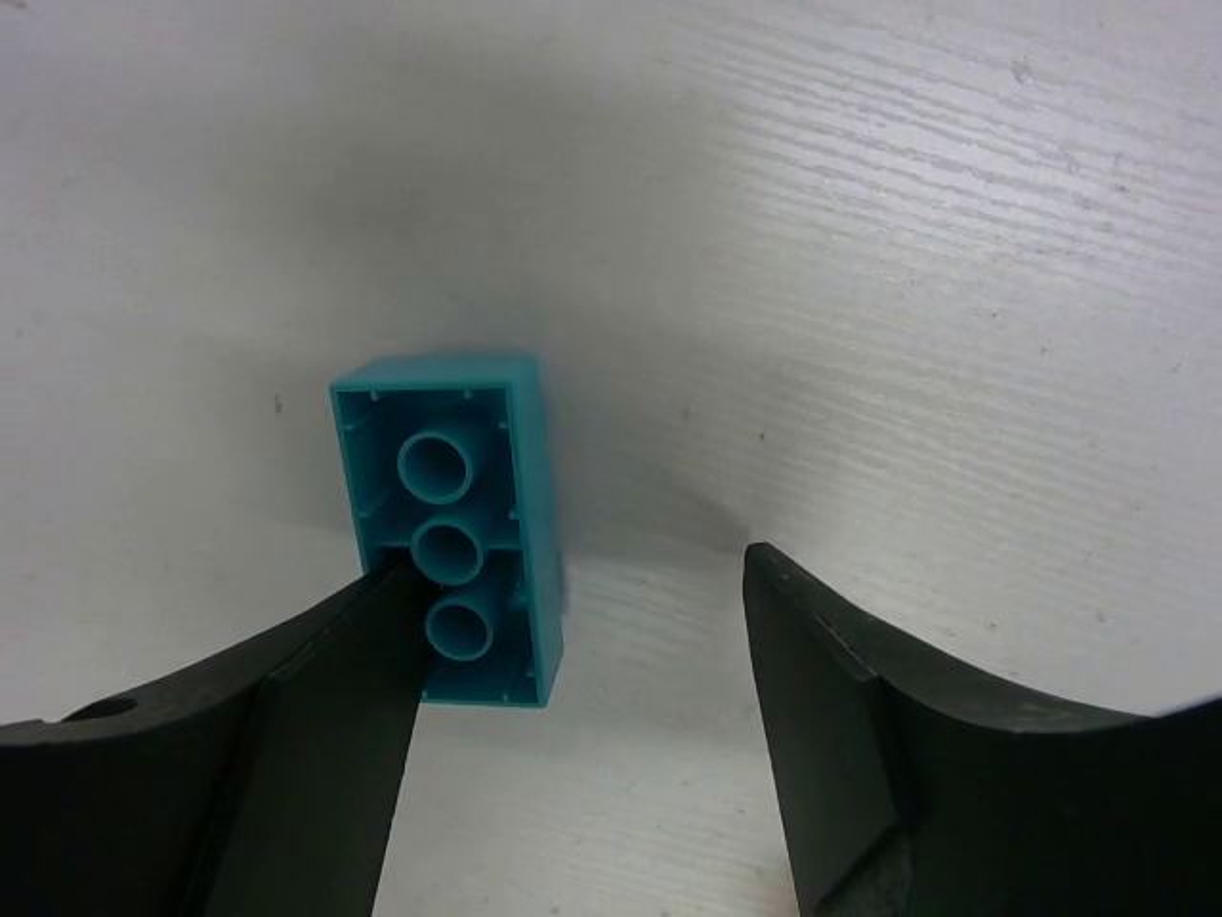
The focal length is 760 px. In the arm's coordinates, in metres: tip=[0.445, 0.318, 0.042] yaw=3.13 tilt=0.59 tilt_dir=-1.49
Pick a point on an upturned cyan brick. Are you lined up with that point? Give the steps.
Upturned cyan brick: at (449, 554)
Spot straight below the gripper: (592, 546)
Error right in the image ≈ -0.022 m
Error up in the image ≈ 0.008 m
Image right, in the arm's axes = (cos(yaw), sin(yaw)) = (cos(3.13), sin(3.13)) = (-1.000, 0.012)
Image up, in the arm's axes = (-sin(yaw), cos(yaw)) = (-0.012, -1.000)
Move = error right × image right + error up × image up = -0.022 × (-1.000, 0.012) + 0.008 × (-0.012, -1.000) = (0.022, -0.008) m
Target = tip + move = (0.445, 0.318) + (0.022, -0.008) = (0.467, 0.310) m
Distance to move = √(0.022² + (-0.008)²) = 0.023 m
Lined up (within 0.02 m)? 0.023 ≥ 0.02, so no
